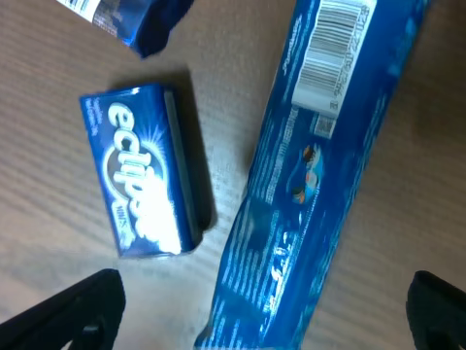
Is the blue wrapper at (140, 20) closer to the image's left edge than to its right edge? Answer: yes
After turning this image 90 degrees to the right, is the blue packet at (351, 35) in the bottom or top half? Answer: bottom
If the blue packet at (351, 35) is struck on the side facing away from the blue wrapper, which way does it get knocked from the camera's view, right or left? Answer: left
